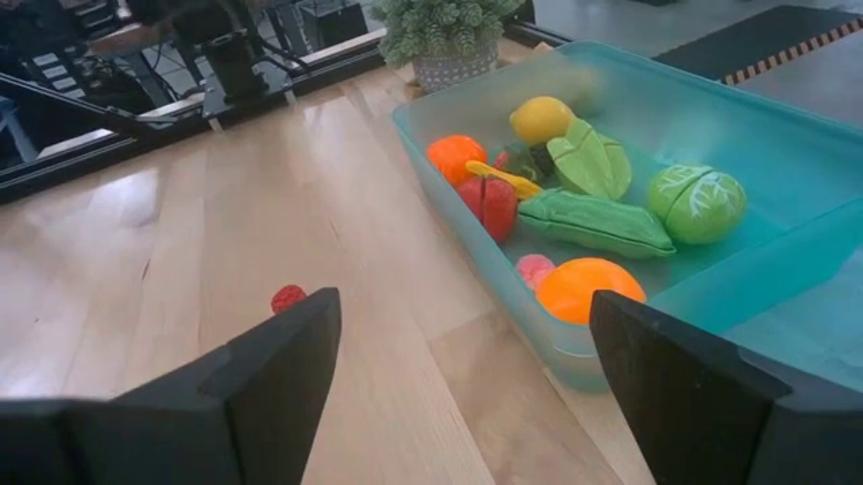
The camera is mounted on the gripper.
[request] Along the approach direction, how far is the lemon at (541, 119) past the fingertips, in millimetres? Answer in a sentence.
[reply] Only counting the approach direction, the lemon at (541, 119) is forward of the fingertip plane by 273 mm.
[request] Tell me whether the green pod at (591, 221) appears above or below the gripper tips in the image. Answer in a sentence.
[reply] The green pod at (591, 221) appears above the gripper tips in the image.
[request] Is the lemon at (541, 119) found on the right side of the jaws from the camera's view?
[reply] Yes
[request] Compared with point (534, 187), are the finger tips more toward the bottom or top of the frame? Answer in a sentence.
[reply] The finger tips are nearer the bottom of the frame than point (534, 187).
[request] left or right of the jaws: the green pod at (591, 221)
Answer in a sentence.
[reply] Compared with the jaws, the green pod at (591, 221) is off to the right.
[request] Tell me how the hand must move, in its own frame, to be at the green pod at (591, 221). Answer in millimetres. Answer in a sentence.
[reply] Move the gripper 88 mm to the right, 28 mm down and 159 mm forward.
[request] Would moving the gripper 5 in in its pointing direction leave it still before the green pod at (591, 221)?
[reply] Yes
